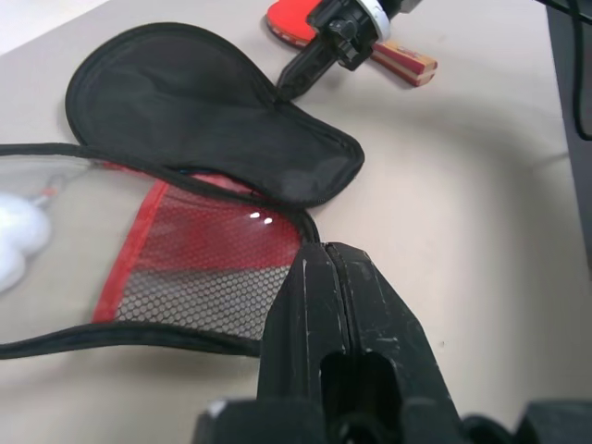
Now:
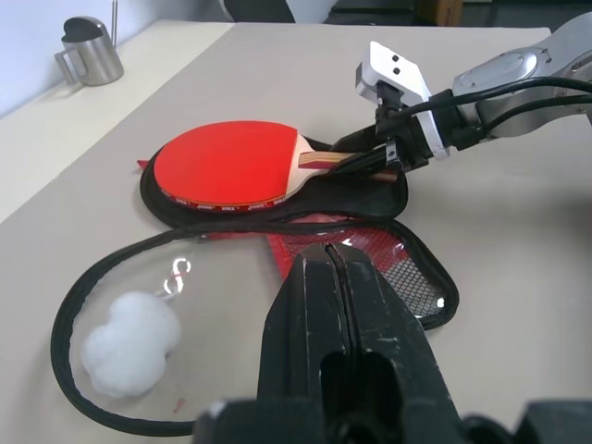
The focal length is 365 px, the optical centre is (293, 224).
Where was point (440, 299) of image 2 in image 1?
hidden
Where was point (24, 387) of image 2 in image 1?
out of view
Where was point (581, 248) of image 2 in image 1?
[540, 244]
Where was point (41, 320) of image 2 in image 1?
out of view
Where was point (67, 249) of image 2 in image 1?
out of view
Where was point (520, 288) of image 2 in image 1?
[466, 277]
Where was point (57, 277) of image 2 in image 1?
out of view
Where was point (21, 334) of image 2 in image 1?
out of view
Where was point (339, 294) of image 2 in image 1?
on the gripper
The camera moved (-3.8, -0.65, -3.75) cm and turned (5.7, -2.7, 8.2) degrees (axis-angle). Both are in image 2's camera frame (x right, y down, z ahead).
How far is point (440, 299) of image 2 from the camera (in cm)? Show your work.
Match in image 1: hidden, so can't triangulate
Depth by eye ≈ 26.2 cm
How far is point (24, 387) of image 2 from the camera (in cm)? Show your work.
Match in image 1: out of view, so can't triangulate
Depth by eye ≈ 24.0 cm
